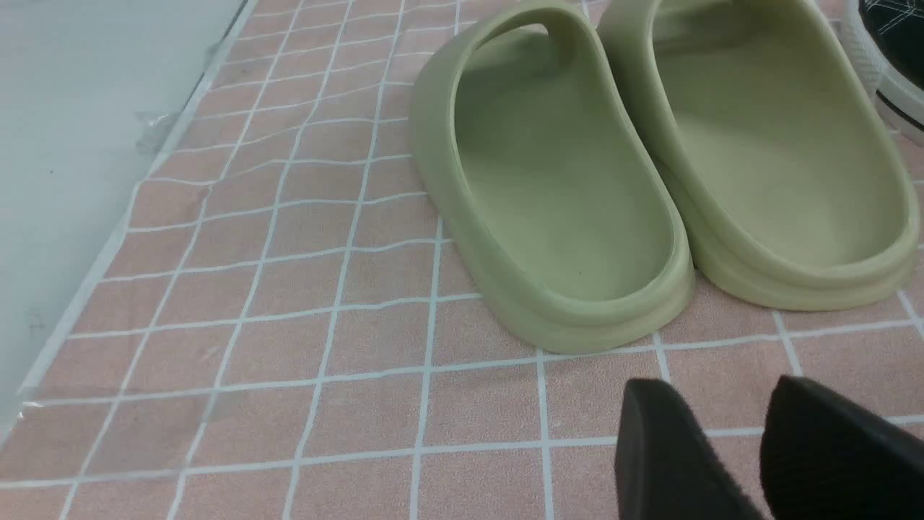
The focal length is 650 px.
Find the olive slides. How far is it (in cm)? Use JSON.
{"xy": [563, 181], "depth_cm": 31.8}
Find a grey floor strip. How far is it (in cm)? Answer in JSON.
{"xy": [66, 145], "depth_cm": 51.6}
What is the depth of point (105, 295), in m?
0.357
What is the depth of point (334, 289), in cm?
32.4
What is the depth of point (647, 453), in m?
0.094
